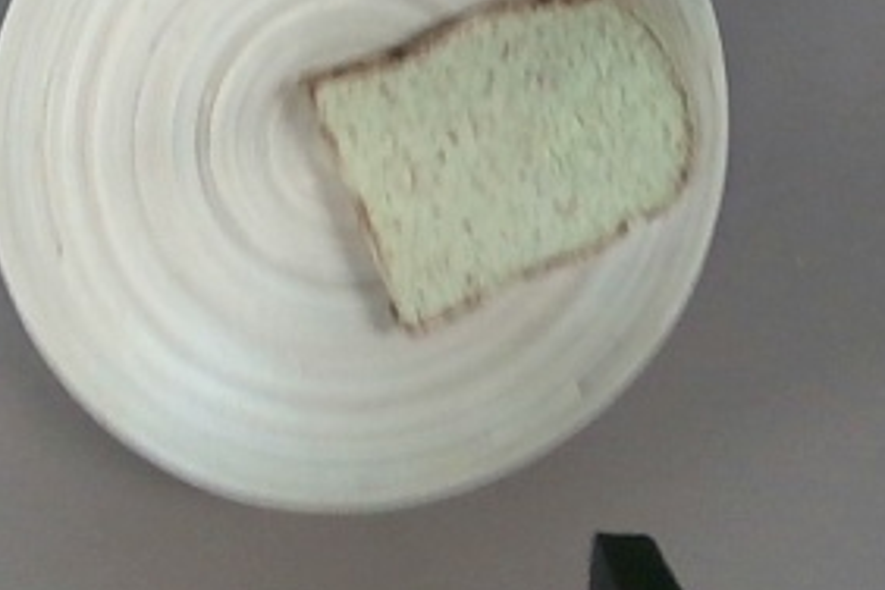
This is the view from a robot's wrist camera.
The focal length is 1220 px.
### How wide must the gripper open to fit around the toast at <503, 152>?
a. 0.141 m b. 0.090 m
a

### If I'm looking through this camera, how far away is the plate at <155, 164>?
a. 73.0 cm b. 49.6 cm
b

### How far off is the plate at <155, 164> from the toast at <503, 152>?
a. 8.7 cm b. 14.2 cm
b

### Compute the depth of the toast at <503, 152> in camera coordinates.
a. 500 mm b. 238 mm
a

